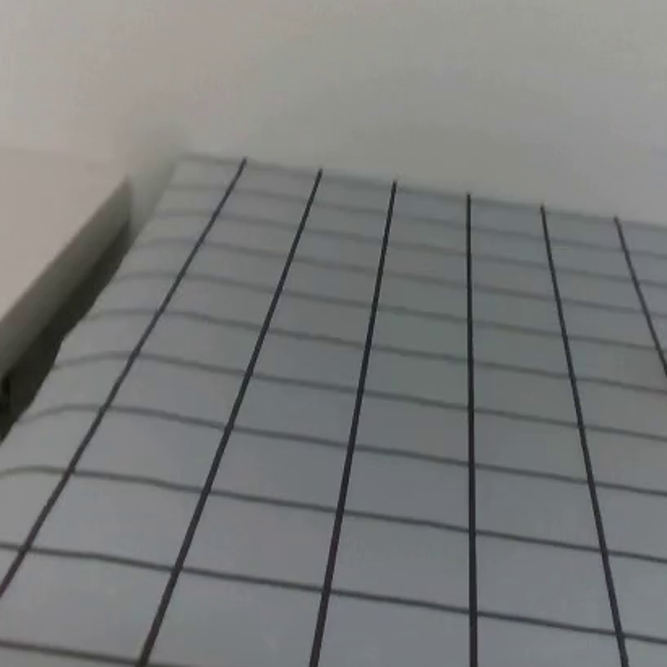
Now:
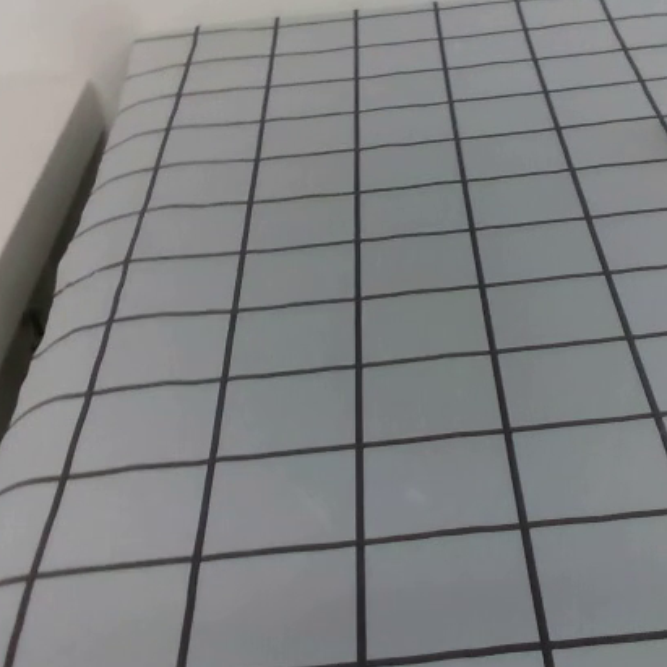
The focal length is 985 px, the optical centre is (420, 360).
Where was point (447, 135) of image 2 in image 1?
[461, 316]
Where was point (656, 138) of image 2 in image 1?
[653, 369]
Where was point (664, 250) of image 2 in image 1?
[648, 475]
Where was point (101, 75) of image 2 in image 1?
[139, 176]
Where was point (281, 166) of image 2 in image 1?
[299, 304]
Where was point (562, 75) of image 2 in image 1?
[575, 289]
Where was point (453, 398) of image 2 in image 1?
[426, 569]
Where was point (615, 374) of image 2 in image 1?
[586, 584]
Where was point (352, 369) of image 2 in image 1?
[333, 515]
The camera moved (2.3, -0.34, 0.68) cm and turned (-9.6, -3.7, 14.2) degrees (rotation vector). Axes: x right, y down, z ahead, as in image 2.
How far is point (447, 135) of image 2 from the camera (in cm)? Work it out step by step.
Match in image 1: (461, 316)
Lens distortion: small
Without the rotation = (461, 316) rotated by (9.6, 3.7, -14.2) degrees = (493, 132)
Parallax in x = 493 - 447 = 46 px
Pixels from centre = 493 - 420 = 73 px
Depth = (focal length × move right - pixels from centre × move ahead) / parallax = (985 × 2.3 - 73 × 0.68) / 46 = (2265.5 - 49.64) / 46 = 2215.86 / 46 = 48.2 cm
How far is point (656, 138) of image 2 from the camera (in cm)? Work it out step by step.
Match in image 1: (653, 369)
Lens distortion: small
Without the rotation = (653, 369) rotated by (9.6, 3.7, -14.2) degrees = (700, 135)
Parallax in x = 700 - 656 = 44 px
Pixels from centre = 700 - 420 = 280 px
Depth = (focal length × move right - pixels from centre × move ahead) / parallax = (985 × 2.3 - 280 × 0.68) / 44 = (2265.5 - 190.4) / 44 = 2075.1 / 44 = 47.2 cm
